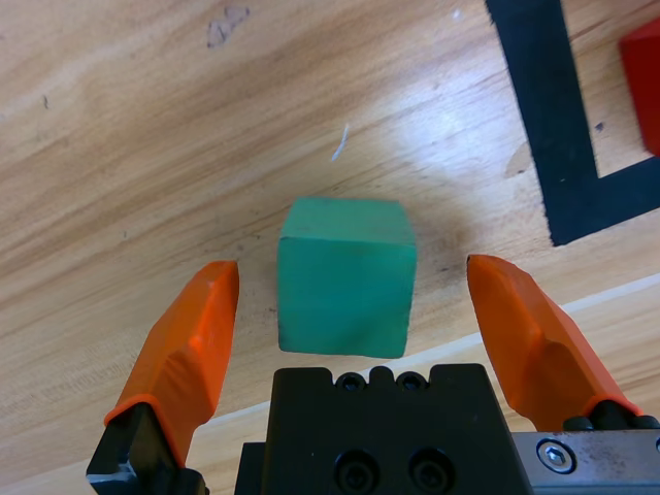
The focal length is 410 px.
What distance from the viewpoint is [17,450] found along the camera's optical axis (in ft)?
0.71

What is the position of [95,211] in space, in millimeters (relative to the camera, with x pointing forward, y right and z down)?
(159, -92, -15)

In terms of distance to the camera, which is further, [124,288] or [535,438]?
[124,288]

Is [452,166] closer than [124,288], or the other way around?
[452,166]

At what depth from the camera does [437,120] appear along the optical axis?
0.14m

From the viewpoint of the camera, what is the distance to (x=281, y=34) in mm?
131

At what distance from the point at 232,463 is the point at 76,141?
17.1 centimetres

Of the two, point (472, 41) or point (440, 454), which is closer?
point (440, 454)

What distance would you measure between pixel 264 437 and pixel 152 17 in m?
0.19

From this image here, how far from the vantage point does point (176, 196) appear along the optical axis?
0.15 metres

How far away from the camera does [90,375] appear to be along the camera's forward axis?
0.19m

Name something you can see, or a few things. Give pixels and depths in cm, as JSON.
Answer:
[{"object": "green block", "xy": [344, 275], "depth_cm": 11.9}]

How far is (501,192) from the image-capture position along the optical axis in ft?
0.48

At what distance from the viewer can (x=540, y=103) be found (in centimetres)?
13.5

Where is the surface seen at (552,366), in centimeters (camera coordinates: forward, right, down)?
(9.5, 5.3, 2.7)

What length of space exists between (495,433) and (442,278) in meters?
0.10

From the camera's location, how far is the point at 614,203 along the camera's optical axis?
0.15 meters

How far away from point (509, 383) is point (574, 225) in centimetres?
7.5
